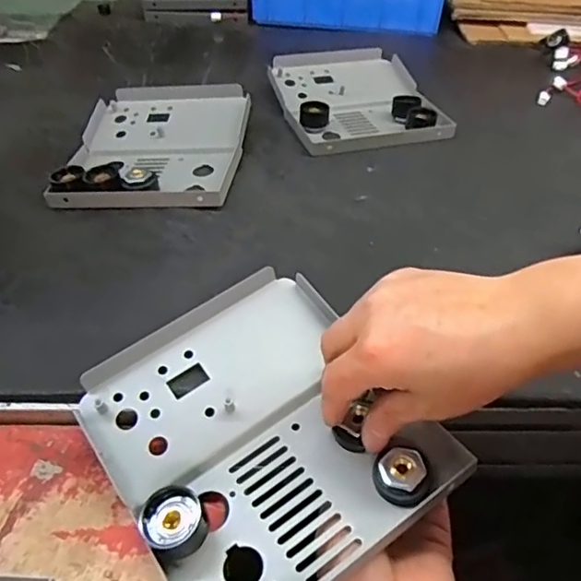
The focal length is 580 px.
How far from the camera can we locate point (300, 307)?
0.369m

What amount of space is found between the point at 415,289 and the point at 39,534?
0.229 meters

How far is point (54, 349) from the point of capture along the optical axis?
0.368m

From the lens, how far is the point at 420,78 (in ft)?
2.193

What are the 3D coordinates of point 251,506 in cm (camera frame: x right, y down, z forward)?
(-2.0, 11.3, 30.1)

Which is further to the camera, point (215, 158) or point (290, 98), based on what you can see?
point (290, 98)

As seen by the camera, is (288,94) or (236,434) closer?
(236,434)

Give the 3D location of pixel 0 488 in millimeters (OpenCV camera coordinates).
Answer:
(-159, 109, 317)

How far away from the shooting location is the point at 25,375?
0.353 m

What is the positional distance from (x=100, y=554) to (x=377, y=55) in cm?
61.0

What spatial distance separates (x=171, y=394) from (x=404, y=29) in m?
0.726

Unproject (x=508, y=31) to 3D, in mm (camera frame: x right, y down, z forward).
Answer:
(317, -376, 838)

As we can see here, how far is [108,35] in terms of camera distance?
84.2 centimetres

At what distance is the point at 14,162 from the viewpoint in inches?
22.72

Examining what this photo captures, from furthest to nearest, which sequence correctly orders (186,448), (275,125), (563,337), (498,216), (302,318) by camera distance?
(275,125) → (498,216) → (302,318) → (186,448) → (563,337)

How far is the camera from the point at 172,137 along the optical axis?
57.0 centimetres

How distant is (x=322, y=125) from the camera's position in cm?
59.6

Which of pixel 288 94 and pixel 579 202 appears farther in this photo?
pixel 288 94

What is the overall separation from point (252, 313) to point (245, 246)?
91 mm

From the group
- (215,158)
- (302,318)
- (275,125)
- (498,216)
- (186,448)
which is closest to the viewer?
(186,448)

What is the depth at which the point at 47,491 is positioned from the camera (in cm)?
31.6

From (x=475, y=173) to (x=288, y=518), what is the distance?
383 mm

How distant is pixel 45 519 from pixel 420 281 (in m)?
0.231
